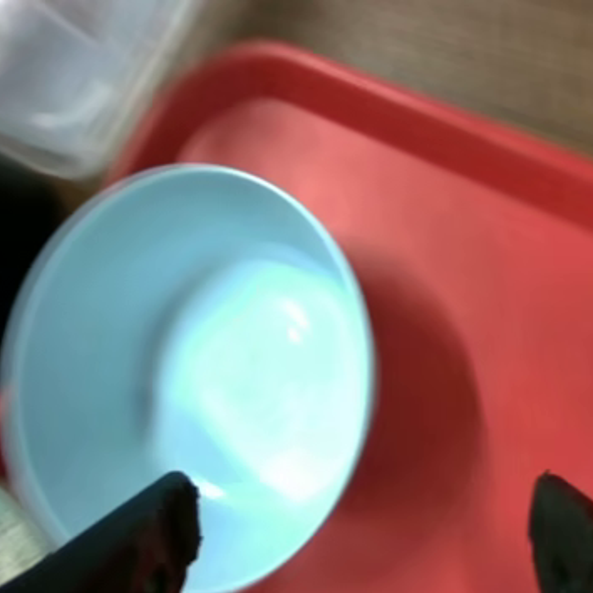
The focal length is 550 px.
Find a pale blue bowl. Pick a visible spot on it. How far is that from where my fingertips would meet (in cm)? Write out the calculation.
Where the fingertips would meet: at (360, 499), depth ≈ 9.5 cm
Pale blue bowl: at (190, 349), depth ≈ 20.0 cm
Ahead = object depth − fingertip depth = 20.0 − 9.5 = 10.5 cm
Right of the fingertips ≈ -6.3 cm
Down from the fingertips ≈ -1.7 cm
Distance = √(ahead² + right² + down²) = √(10.5² + (-6.3)² + (-1.7)²) = 12.4 cm
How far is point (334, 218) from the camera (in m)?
0.191
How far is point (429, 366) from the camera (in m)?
0.173
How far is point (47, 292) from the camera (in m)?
0.168
